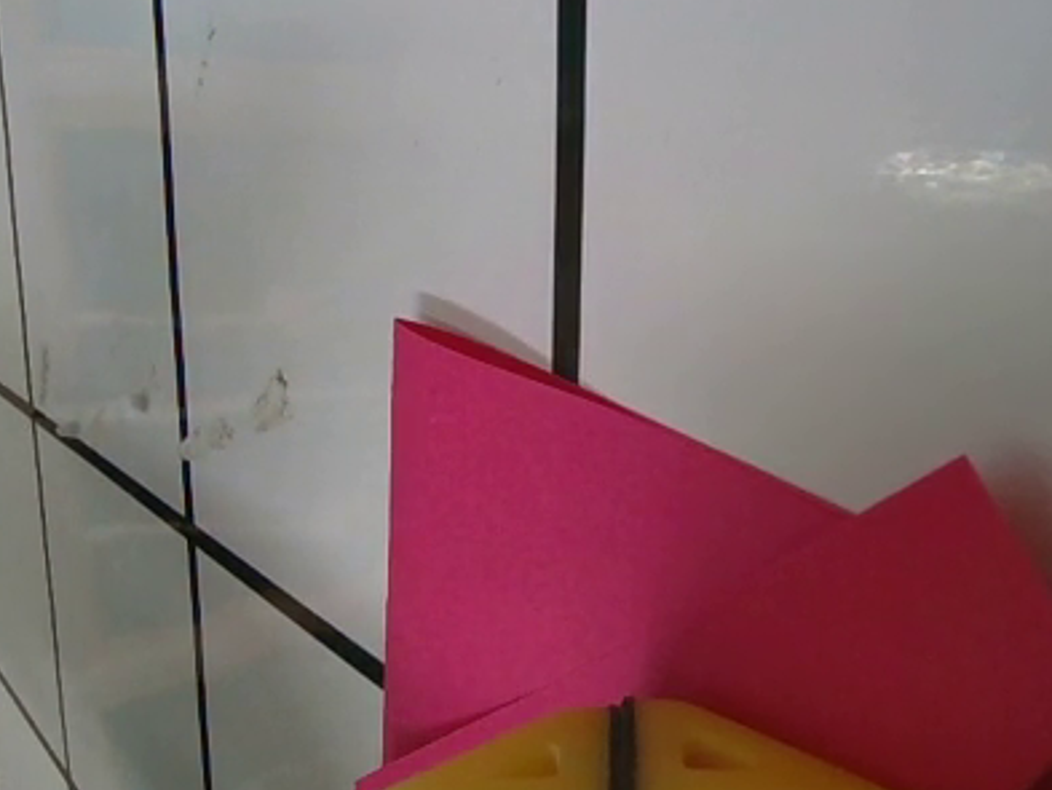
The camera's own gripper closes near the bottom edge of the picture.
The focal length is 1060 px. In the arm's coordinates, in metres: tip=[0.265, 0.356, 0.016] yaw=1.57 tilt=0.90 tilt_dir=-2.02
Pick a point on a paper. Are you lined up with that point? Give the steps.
Paper: at (576, 553)
Where the gripper would land if lowered straight down: (666, 747)
Error right in the picture ~ -0.009 m
Error up in the picture ~ 0.017 m
Picture right, in the arm's axes = (cos(yaw), sin(yaw)) = (cos(1.57), sin(1.57)) = (0.001, 1.000)
Picture up, in the arm's axes = (-sin(yaw), cos(yaw)) = (-1.000, 0.001)
Move = error right * picture right + error up * picture up = -0.009 * (0.001, 1.000) + 0.017 * (-1.000, 0.001) = (-0.017, -0.009) m
Target = tip + move = (0.265, 0.356) + (-0.017, -0.009) = (0.248, 0.347) m
Length of the move = sqrt((-0.017)**2 + (-0.009)**2) = 0.019 m
Lined up (within 0.02 m)? 0.019 < 0.02, so yes
